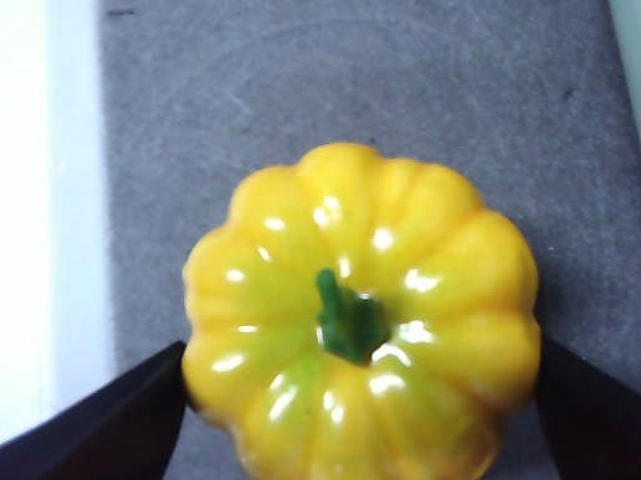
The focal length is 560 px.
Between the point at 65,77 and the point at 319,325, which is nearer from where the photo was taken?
the point at 319,325

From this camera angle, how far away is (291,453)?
9.8cm

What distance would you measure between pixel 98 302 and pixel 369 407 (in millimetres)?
103

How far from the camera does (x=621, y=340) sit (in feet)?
0.488

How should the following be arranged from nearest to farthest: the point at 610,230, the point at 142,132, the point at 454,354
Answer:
1. the point at 454,354
2. the point at 610,230
3. the point at 142,132

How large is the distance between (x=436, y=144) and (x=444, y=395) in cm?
8.8

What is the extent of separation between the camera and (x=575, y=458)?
0.098m

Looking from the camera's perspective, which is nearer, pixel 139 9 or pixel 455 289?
pixel 455 289

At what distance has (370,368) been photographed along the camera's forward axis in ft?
0.323

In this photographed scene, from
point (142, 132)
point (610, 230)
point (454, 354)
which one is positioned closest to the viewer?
point (454, 354)

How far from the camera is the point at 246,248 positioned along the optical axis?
10.6cm

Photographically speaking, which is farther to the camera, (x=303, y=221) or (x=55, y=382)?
(x=55, y=382)

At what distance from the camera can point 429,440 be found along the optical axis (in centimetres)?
9.5

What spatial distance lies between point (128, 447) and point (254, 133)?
10.0cm

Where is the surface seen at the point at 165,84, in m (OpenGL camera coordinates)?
(-0.048, 0.049, -0.178)

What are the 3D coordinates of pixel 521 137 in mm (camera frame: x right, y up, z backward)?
(59, 31, -162)

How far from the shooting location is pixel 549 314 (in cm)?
15.2

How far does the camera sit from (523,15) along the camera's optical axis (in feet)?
0.551

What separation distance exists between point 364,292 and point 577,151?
0.311 ft

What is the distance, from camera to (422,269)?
10.1 centimetres

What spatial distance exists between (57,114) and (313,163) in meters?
0.108

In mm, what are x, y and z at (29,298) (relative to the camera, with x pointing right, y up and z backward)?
(-85, -17, -171)

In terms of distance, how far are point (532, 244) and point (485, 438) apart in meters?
0.073
